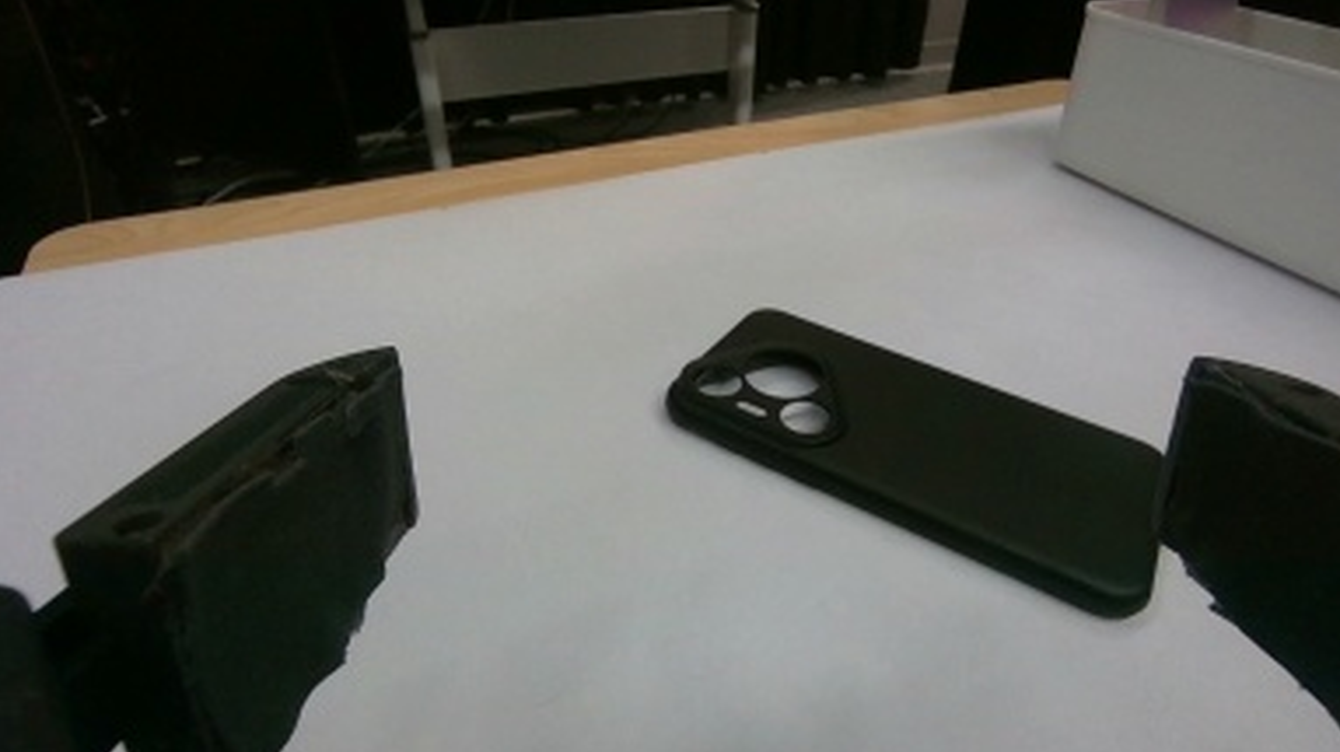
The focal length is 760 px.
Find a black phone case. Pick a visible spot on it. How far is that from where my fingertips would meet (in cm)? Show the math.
Where the fingertips would meet: pixel (778, 404), depth ≈ 11.4 cm
Black phone case: pixel (963, 463), depth ≈ 25.0 cm
Forward = object depth − fingertip depth = 25.0 − 11.4 = 13.6 cm
Right of the fingertips ≈ 7.3 cm
Down from the fingertips ≈ 2.8 cm
Distance = √(forward² + right² + down²) = √(13.6² + 7.3² + 2.8²) = 15.7 cm
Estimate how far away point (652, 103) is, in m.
2.299
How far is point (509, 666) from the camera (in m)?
0.198
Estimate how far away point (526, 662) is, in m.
0.198
